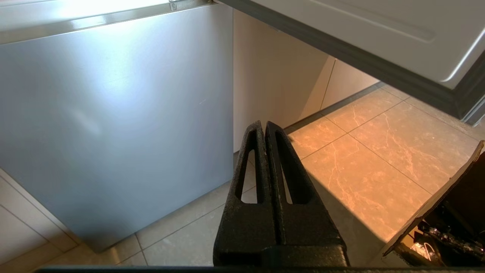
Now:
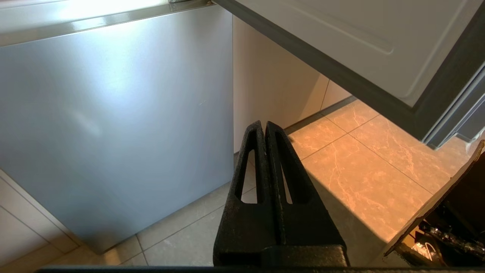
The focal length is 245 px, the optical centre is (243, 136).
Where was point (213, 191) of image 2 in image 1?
[212, 190]
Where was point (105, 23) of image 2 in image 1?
[105, 22]
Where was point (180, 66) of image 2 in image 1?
[180, 65]
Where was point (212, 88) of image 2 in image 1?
[212, 87]
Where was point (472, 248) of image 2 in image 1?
[470, 249]
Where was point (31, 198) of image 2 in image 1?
[30, 196]
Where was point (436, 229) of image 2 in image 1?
[435, 230]
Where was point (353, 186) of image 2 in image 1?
[352, 186]
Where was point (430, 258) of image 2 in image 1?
[429, 258]
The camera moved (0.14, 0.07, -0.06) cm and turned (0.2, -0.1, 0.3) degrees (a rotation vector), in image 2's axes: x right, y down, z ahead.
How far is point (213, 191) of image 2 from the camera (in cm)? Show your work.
In image 1: (212, 190)
Lens distortion: small
Corrected for the turn = (212, 190) rotated by (-0.2, 0.1, -0.3) degrees = (213, 191)
Parallax in x = 213 - 213 = 0 px, too small to triangulate
Depth ≈ 109.5 cm
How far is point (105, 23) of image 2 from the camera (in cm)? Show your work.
In image 1: (105, 22)
Lens distortion: small
Corrected for the turn = (105, 22) rotated by (-0.2, 0.1, -0.3) degrees = (105, 24)
Parallax in y = 24 - 23 = 1 px, too small to triangulate
Depth ≈ 49.5 cm
